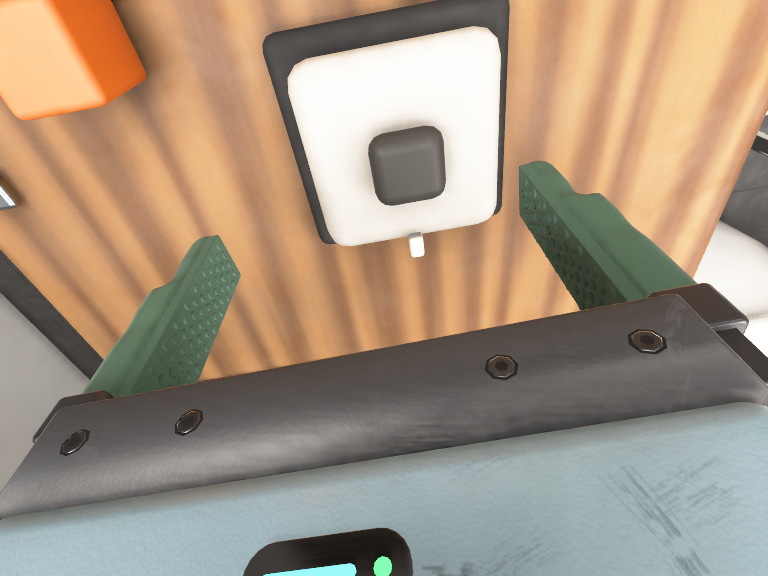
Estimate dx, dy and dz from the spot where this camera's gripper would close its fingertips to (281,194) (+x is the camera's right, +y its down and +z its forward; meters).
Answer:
(-0.058, -0.034, 0.099)

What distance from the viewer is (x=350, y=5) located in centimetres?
19.1

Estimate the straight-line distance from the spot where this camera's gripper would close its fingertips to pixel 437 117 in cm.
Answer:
7.5

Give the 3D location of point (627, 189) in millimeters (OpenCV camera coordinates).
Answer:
(163, -66, 268)

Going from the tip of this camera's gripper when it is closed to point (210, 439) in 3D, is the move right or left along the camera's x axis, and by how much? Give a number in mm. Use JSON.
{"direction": "left", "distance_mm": 21}

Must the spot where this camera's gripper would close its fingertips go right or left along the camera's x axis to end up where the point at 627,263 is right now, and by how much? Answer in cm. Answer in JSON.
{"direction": "right", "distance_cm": 5.9}

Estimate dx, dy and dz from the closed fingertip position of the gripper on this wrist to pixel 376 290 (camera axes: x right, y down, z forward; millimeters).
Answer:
(0, 26, 155)

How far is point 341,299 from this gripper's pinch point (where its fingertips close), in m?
0.164

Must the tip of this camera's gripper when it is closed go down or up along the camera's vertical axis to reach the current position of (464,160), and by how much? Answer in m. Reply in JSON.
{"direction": "up", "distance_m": 0.041}

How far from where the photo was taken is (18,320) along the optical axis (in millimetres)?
1274

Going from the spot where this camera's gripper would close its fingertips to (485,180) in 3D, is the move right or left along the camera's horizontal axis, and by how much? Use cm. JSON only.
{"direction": "right", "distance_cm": 5.9}

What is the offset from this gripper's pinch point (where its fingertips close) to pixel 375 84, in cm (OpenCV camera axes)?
(0.2, -6.6, 2.7)

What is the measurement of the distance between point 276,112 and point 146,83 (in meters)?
0.065

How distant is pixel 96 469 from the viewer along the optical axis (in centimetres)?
6.2

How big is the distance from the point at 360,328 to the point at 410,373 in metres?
0.269

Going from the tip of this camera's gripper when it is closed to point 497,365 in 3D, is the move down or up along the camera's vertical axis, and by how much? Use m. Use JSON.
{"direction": "down", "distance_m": 0.036}

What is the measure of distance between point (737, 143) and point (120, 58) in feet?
1.147

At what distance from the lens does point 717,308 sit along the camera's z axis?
0.238 feet

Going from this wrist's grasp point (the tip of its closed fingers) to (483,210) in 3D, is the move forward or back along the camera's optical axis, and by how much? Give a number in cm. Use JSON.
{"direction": "forward", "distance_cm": 7.3}

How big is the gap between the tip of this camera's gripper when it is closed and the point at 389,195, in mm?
50
